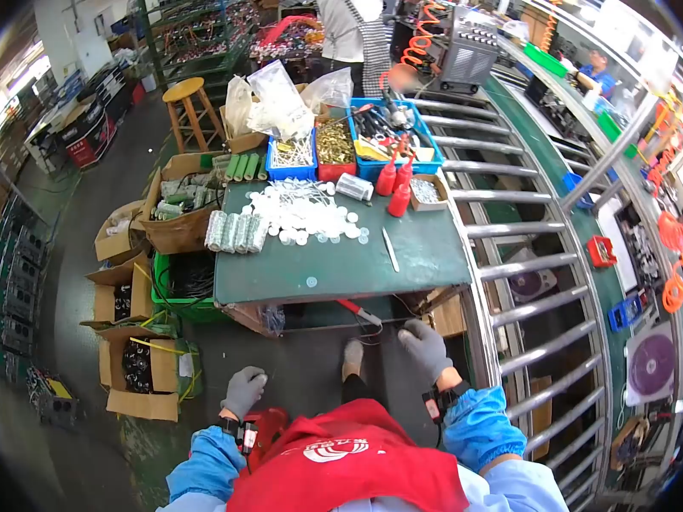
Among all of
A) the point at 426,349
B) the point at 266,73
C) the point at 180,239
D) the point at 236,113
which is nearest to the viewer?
the point at 426,349

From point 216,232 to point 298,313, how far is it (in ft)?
1.64

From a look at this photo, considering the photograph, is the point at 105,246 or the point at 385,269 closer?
the point at 385,269

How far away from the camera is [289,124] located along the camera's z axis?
746 mm

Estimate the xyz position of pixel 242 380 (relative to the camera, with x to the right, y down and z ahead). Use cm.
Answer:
(-20.6, 26.0, 47.6)

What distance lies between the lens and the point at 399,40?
52.52 inches

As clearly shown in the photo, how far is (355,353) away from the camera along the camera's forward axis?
3.996 ft

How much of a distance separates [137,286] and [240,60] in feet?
6.11

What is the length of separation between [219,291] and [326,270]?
0.915 ft

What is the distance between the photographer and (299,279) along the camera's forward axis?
2.087 feet

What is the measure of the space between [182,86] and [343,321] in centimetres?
173.4

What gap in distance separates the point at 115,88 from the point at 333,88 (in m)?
3.23

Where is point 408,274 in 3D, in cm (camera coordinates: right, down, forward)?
(17.2, 4.8, 66.3)

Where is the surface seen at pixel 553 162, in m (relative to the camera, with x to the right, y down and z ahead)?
(1.265, -0.553, 1.105)

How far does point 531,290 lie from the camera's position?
4.769 feet

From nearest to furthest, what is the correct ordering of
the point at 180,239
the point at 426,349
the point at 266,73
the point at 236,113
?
the point at 426,349 < the point at 266,73 < the point at 236,113 < the point at 180,239

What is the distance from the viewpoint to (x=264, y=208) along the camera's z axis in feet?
2.28

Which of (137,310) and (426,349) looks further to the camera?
(137,310)

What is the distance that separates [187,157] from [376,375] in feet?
4.80

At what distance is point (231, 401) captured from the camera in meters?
0.43

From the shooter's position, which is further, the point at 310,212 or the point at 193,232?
the point at 193,232

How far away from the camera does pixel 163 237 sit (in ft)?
3.01

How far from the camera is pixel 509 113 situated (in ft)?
4.21
